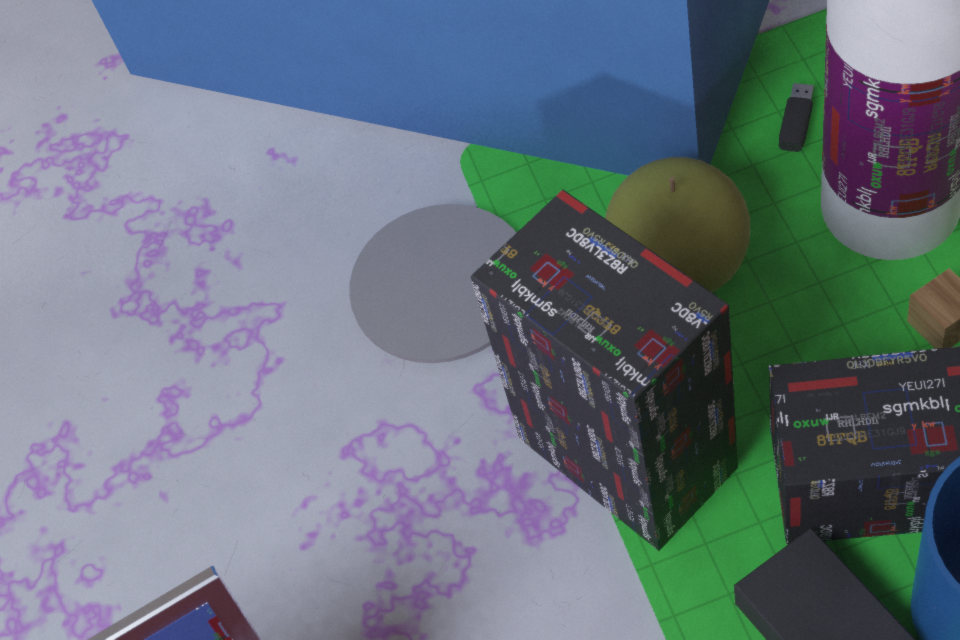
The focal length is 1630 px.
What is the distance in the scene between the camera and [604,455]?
0.773m

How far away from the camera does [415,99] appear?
3.138ft

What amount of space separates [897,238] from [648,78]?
0.519ft

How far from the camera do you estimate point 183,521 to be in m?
0.876

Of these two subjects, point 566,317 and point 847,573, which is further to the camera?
point 847,573

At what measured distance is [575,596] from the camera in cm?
81.8

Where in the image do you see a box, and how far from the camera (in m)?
[612, 365], 0.695 m

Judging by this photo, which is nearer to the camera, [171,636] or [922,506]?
[171,636]

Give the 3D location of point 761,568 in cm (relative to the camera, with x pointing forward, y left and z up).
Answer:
(78.0, -13.5, -11.9)

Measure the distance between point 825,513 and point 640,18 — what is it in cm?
26.2

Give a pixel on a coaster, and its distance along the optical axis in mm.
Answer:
[426, 282], 923 mm

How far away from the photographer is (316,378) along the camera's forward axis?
91.0cm

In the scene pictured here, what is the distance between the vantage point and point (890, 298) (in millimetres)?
875

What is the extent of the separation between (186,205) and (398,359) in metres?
0.181

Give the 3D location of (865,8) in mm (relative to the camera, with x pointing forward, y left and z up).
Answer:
(735, -174, 141)

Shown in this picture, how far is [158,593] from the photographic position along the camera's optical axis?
856 mm

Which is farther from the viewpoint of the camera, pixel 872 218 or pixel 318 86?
pixel 318 86

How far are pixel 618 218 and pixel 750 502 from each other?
16.3cm

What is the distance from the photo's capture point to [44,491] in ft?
2.951
